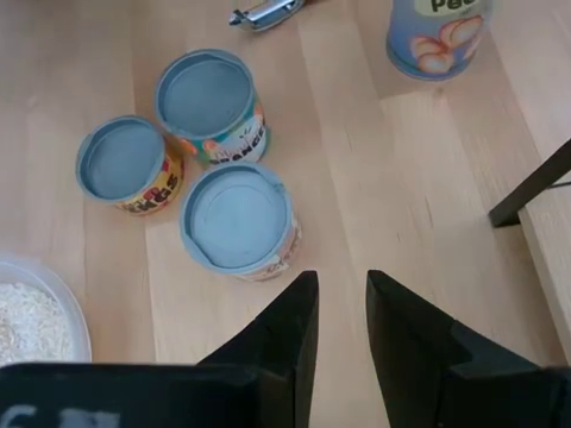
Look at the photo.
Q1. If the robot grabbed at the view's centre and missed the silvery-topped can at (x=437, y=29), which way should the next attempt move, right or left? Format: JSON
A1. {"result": "right"}

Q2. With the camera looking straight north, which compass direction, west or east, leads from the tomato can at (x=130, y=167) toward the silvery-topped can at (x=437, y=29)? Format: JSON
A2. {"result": "east"}

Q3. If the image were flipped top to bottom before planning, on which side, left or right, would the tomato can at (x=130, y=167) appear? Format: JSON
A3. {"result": "left"}

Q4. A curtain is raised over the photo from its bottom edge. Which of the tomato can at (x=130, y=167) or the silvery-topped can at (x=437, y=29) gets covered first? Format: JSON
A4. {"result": "the tomato can"}

